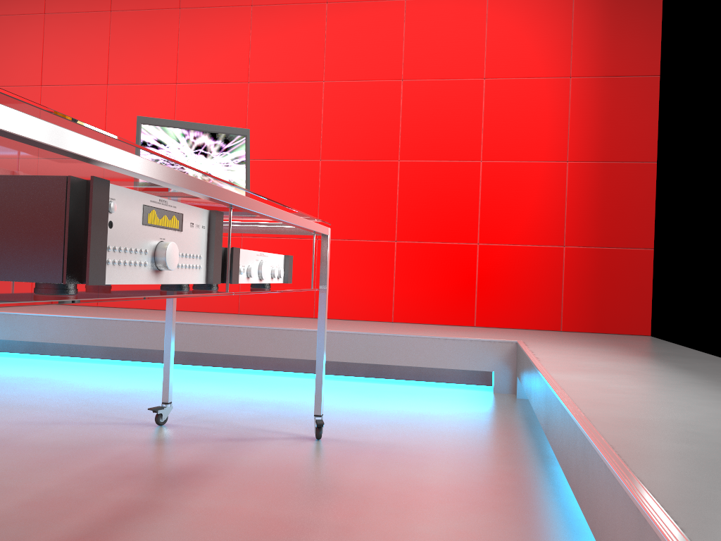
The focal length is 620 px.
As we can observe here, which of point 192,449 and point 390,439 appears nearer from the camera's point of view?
point 192,449

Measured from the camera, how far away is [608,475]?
37.8 inches

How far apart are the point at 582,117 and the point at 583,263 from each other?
85cm

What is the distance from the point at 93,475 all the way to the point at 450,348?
181cm

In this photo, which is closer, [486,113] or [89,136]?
[89,136]

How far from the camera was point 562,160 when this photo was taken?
3.68m

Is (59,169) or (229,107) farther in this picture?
(229,107)

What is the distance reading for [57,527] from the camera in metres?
1.24

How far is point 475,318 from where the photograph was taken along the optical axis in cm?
376

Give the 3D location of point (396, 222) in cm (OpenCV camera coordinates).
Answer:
(22, -29, 385)

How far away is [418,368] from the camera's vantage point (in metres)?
3.22

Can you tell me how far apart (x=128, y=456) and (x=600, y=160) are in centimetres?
303

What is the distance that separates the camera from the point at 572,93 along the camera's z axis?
12.1 ft

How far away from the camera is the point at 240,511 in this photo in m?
1.36

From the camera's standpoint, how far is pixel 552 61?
3.71m

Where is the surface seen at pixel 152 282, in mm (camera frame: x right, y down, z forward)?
(-332, 20, 995)

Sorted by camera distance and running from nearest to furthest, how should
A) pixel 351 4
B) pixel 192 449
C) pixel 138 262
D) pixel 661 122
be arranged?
pixel 138 262
pixel 192 449
pixel 661 122
pixel 351 4

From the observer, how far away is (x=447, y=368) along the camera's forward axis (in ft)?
10.5

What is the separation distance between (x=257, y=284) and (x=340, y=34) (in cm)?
274

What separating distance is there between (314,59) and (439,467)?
2961 millimetres

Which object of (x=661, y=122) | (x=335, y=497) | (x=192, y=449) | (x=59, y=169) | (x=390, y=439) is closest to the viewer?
(x=59, y=169)

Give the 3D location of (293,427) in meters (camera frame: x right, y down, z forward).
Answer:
(-0.23, 0.54, 2.13)

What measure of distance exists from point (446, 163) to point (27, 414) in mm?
2614
